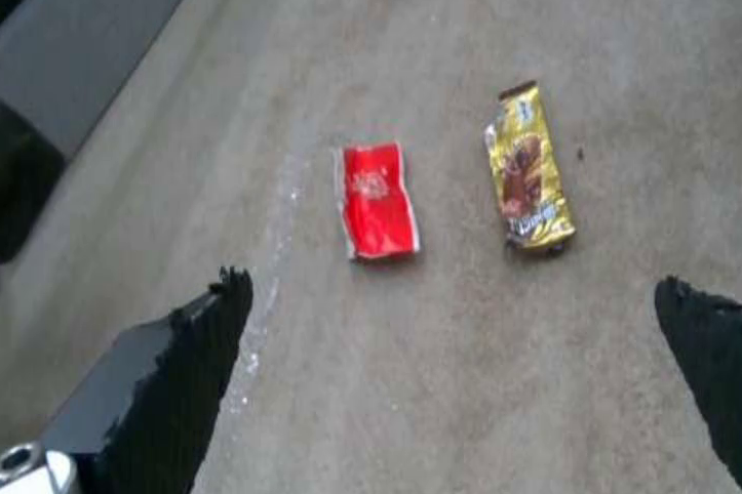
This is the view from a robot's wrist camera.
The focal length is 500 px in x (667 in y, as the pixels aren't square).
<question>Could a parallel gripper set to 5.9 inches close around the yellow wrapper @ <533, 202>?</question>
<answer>Yes.</answer>
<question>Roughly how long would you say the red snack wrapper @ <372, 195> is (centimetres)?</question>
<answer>Roughly 14.1 centimetres.</answer>
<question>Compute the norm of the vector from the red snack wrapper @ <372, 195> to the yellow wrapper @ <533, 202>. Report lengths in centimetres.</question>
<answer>Roughly 18.6 centimetres.</answer>
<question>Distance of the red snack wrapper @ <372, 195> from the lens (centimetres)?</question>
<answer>Roughly 59.1 centimetres.</answer>
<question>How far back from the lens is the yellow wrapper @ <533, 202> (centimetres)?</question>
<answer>Roughly 55.6 centimetres.</answer>
